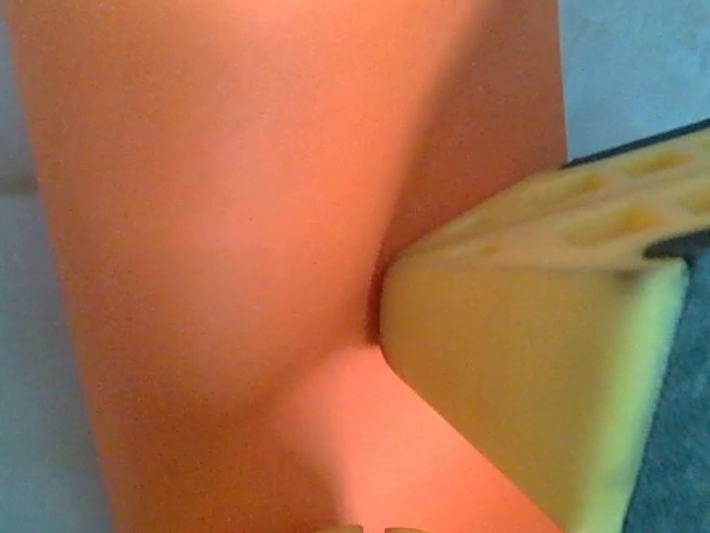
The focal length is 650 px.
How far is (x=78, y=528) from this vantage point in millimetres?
67

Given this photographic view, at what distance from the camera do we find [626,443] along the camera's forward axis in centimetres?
6.4

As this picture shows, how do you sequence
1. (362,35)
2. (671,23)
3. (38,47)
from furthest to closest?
1. (671,23)
2. (362,35)
3. (38,47)

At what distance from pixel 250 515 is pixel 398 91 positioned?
59 millimetres

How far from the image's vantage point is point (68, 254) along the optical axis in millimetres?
63

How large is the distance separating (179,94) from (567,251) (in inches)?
1.75

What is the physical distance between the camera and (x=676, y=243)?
0.06 meters

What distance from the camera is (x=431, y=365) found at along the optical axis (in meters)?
0.08

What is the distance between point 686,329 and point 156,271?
0.05 m

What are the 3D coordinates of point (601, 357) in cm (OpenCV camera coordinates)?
(2.4, 0.9, 6.2)

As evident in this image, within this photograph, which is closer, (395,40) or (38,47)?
(38,47)

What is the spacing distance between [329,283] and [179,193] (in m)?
0.02

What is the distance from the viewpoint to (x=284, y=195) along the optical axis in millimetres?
79

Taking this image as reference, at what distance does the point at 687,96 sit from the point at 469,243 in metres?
0.10

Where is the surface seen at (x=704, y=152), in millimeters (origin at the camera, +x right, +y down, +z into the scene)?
(48, -16, 90)

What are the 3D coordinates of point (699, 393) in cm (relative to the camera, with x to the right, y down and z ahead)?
(3.3, 1.2, 6.1)

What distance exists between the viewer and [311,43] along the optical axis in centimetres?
7.9

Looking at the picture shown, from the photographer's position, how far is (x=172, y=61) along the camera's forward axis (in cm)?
6.8

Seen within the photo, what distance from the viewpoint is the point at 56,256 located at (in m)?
0.06

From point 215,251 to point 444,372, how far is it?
0.103 feet

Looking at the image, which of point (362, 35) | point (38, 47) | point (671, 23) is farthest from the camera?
point (671, 23)

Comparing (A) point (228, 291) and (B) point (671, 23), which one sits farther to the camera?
(B) point (671, 23)

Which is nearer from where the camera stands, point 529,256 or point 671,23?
point 529,256
